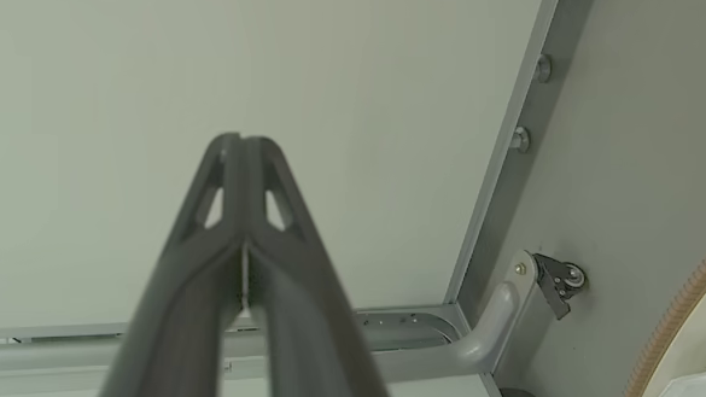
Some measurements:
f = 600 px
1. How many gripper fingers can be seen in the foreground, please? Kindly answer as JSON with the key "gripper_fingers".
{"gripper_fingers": 2}
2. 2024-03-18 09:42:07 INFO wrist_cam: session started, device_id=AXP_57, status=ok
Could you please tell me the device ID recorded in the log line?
AXP_57
3. Work out how much farther point [387, 164] lies from the camera than point [220, 107] does.
12.5 centimeters
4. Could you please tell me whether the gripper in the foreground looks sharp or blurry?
Somewhat blurry
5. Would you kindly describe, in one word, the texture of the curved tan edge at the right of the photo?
Ribbed
